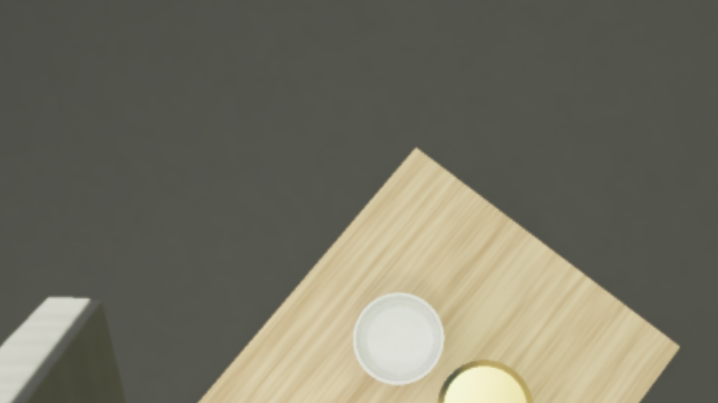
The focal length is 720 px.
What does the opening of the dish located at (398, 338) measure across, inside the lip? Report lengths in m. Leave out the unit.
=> 0.062
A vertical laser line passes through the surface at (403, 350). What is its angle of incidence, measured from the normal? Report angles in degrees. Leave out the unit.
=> 0
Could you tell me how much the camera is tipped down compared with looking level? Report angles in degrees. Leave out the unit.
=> 72
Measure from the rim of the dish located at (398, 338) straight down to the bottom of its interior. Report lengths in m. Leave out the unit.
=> 0.014
